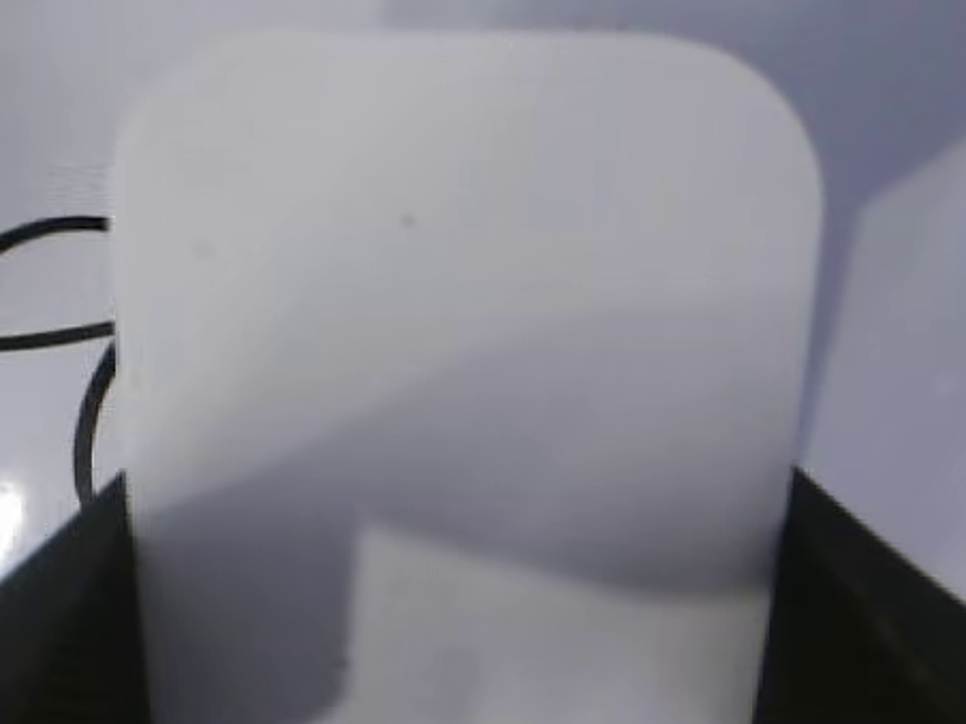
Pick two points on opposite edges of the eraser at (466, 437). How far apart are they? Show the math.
Actual span: about 6.3 cm
Edge pixels: (116, 437), (796, 437)
Span in the image = 796 - 116 = 680 px
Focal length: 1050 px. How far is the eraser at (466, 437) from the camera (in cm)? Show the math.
Depth = focal length * actual span / span in the image = 1050 * 6.3 / 680 = 9.7 cm
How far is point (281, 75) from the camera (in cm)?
8.9
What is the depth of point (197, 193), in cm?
9.1
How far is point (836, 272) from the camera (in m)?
0.16
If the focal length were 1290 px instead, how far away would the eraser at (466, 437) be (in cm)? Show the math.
Depth = focal length * actual span / span in the image = 1290 * 6.3 / 680 = 12.0 cm
